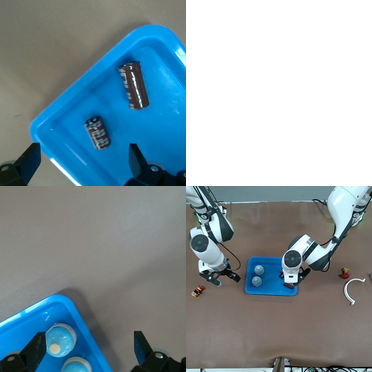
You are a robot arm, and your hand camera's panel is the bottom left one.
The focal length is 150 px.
* **the point at (x=154, y=318) camera range:** 29.9 cm
* **farther item, the point at (x=185, y=360) vs the point at (x=105, y=280):** the point at (x=105, y=280)
* **the point at (x=132, y=302) camera distance:** 30.0 cm
* **measured depth of the bells near (x=60, y=340):** 28.0 cm
* **Euclidean distance the point at (x=132, y=302) to the bells near (x=60, y=340):** 15.6 cm
* **estimated 3D distance, the point at (x=185, y=360) to the point at (x=36, y=253):** 29.6 cm
* **measured depth of the point at (x=24, y=208):** 30.1 cm
